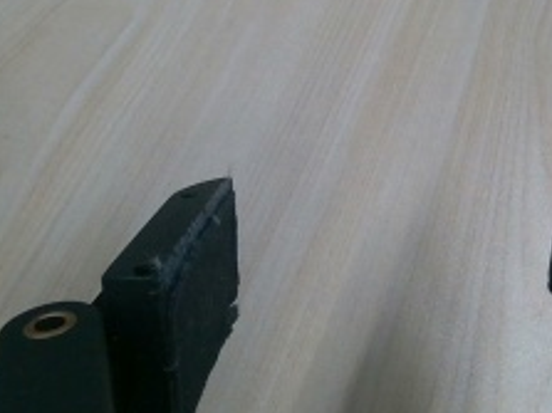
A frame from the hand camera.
### How far from the camera would you say point (335, 114) is in cm? Answer in JSON.
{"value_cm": 17.9}

### Could you estimate how much farther point (253, 40) is from the camera than point (498, 322) in cm? Answer in JSON.
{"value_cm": 5.1}

### Which object has the greater depth, point (127, 132) or point (214, 223)? Answer in JSON.
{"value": "point (127, 132)"}

